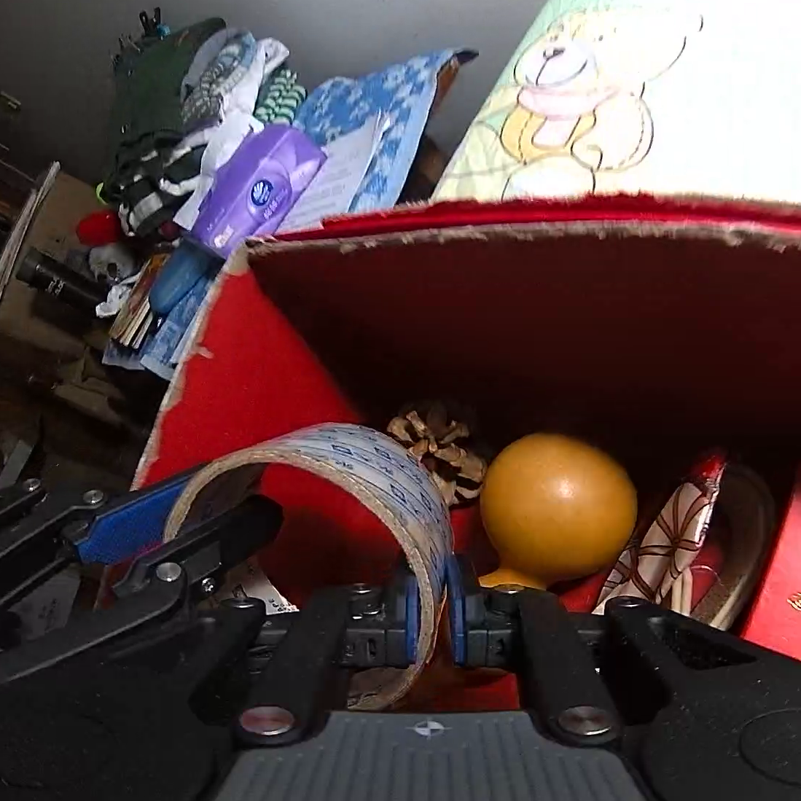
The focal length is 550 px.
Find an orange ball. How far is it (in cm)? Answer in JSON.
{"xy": [557, 503], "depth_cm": 17.6}
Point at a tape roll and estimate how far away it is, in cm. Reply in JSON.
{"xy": [354, 458], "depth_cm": 13.1}
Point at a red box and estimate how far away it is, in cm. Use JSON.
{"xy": [609, 319], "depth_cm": 14.9}
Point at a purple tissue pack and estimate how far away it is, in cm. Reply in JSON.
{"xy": [277, 162], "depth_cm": 49.0}
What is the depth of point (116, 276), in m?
0.849
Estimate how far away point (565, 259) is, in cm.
13.0
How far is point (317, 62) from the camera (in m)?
0.659
